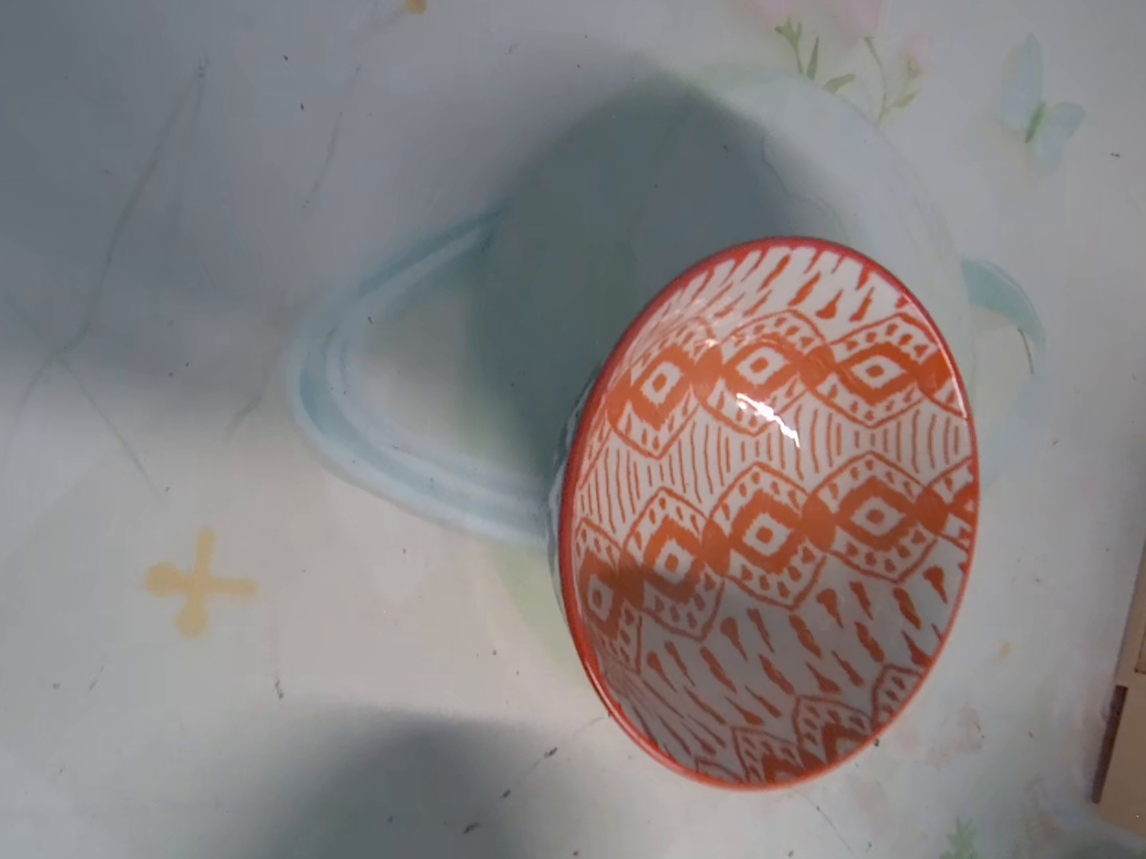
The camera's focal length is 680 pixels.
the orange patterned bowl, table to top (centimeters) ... 5.5
